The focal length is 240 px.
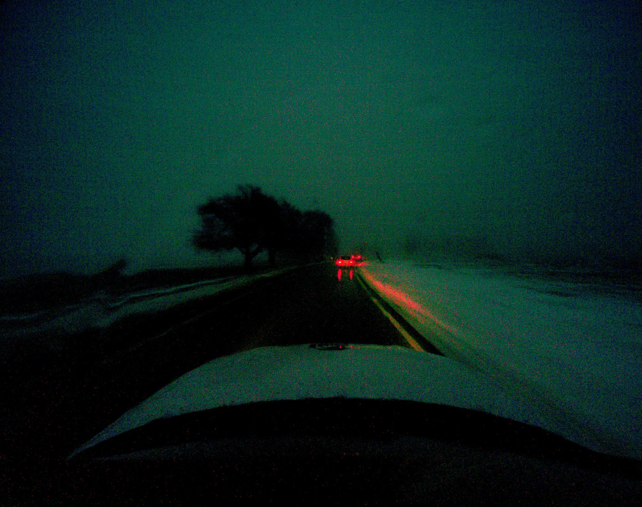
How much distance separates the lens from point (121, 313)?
6.23 meters

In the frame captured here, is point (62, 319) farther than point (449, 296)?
No

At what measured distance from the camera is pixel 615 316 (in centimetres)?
593

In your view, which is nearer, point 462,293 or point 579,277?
point 462,293

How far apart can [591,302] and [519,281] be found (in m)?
5.98

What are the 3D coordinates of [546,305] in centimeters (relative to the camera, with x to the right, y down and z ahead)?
(665, 158, 721)

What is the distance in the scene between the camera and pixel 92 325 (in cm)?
507

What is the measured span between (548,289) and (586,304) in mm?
3124

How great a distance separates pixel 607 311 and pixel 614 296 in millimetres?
3030

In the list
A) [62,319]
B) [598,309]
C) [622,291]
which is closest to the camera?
[62,319]

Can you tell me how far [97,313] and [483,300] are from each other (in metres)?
11.1

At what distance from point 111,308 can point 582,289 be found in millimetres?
16936

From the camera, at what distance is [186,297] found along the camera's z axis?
8091 millimetres

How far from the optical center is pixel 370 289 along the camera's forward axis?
10.4 metres

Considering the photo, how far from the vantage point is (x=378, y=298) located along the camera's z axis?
8111 mm

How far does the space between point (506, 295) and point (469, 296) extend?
1.52m

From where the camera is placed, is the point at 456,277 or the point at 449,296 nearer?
the point at 449,296

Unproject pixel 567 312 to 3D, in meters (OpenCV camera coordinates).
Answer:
(6.46, 1.60, 6.43)

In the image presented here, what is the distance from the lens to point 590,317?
593cm

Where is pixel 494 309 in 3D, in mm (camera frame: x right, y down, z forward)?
(4654, 1545, 6600)

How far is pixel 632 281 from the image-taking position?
1145cm

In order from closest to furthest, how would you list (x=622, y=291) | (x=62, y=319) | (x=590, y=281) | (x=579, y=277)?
(x=62, y=319)
(x=622, y=291)
(x=590, y=281)
(x=579, y=277)

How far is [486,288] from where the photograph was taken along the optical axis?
34.7 ft
